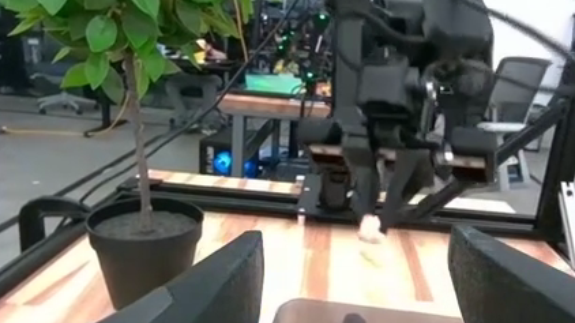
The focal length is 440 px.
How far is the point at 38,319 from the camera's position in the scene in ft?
1.572

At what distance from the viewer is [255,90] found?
2445 millimetres

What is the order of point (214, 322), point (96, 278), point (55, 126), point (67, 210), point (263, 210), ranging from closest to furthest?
1. point (214, 322)
2. point (96, 278)
3. point (67, 210)
4. point (263, 210)
5. point (55, 126)

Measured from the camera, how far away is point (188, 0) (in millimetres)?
384

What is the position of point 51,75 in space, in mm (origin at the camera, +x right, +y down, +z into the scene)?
(-2830, -1029, 5470)

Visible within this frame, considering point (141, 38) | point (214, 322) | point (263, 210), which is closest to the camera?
point (214, 322)

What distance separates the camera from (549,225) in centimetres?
73.5

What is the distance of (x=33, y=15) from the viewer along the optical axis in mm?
353

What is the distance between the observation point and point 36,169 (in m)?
3.690

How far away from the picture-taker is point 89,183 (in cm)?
347.1

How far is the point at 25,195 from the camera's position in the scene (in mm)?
3162

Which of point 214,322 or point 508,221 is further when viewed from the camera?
point 508,221

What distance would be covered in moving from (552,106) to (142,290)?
0.671 metres

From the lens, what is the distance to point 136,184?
0.849 m

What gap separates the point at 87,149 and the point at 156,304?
15.422 ft

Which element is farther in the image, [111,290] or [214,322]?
[111,290]

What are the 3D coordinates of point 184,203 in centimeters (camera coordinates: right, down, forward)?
(-12.6, 5.2, 55.0)

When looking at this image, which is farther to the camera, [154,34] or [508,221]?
[508,221]

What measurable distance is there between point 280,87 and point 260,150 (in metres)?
0.869

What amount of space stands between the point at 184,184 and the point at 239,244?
0.803m

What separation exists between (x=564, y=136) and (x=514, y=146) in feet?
0.261

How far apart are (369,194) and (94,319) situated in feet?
1.069

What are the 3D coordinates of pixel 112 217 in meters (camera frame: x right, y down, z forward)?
(-0.203, 0.065, 0.523)
